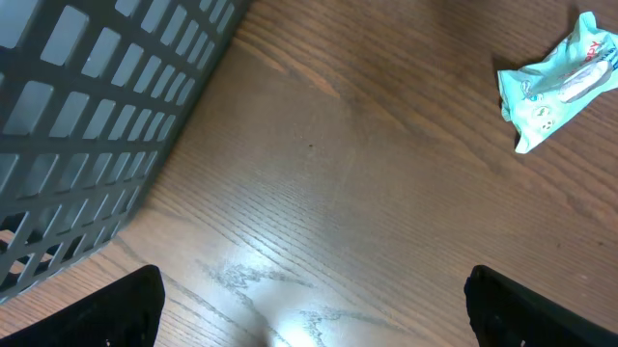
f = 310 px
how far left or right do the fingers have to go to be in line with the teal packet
Right: 20.3 cm.
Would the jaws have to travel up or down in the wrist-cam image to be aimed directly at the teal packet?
Up.
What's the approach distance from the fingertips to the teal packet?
19.9 cm.
